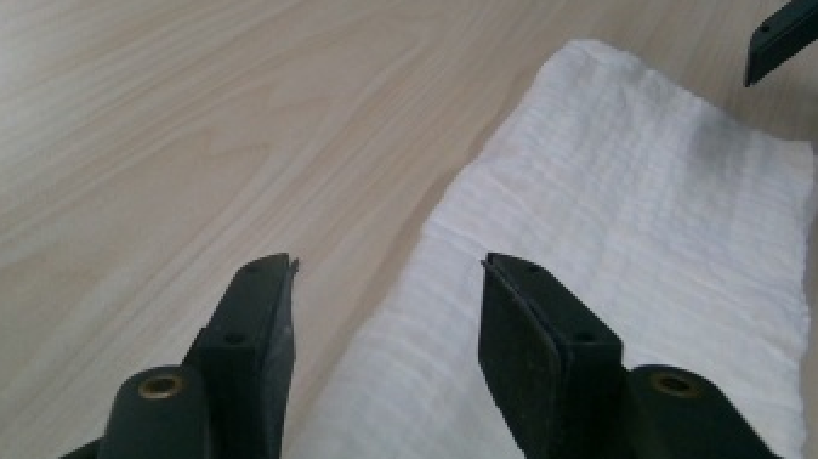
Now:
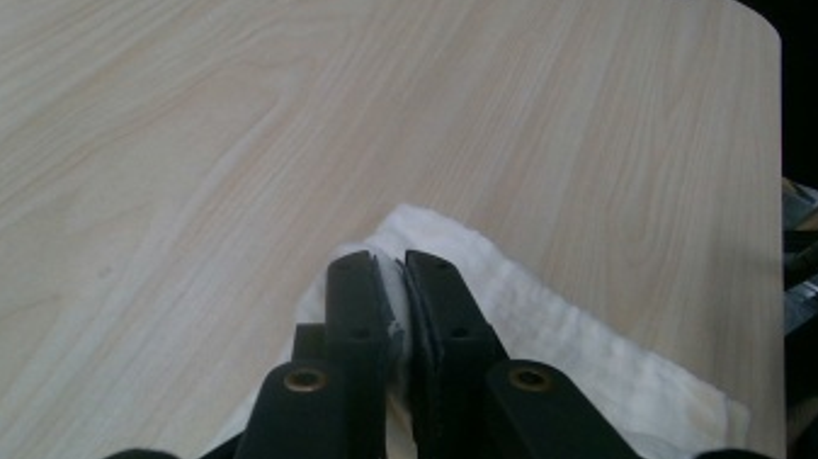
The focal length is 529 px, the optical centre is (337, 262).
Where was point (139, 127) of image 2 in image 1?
[316, 48]
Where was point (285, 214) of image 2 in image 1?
[426, 116]
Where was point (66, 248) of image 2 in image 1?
[269, 117]
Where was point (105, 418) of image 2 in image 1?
[301, 223]
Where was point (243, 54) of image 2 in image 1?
[391, 9]
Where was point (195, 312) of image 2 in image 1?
[362, 168]
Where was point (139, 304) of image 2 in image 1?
[322, 158]
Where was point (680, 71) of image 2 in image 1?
hidden
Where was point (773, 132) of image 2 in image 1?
out of view
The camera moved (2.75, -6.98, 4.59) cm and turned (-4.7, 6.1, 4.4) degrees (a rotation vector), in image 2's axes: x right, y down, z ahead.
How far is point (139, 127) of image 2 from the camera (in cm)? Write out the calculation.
In image 1: (316, 48)
Lens distortion: small
With the camera's turn undone = (316, 48) rotated by (4.7, -6.1, -4.4) degrees = (238, -3)
Parallax in y = -3 - 127 = -130 px
Pixels from centre = -3 - 262 = -265 px
Depth = (focal length * move down - pixels from centre * move ahead) / parallax = (529 * (-6.98) - (-265) * 4.59) / (-130) = (-3692.42 - (-1216.35)) / (-130) = -2476.07 / (-130) = 19.0 cm
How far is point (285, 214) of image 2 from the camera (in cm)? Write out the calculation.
In image 1: (426, 116)
Lens distortion: small
With the camera's turn undone = (426, 116) rotated by (4.7, -6.1, -4.4) degrees = (357, 66)
Parallax in y = 66 - 214 = -148 px
Pixels from centre = 66 - 262 = -196 px
Depth = (focal length * move down - pixels from centre * move ahead) / parallax = (529 * (-6.98) - (-196) * 4.59) / (-148) = (-3692.42 - (-899.64)) / (-148) = -2792.78 / (-148) = 18.9 cm
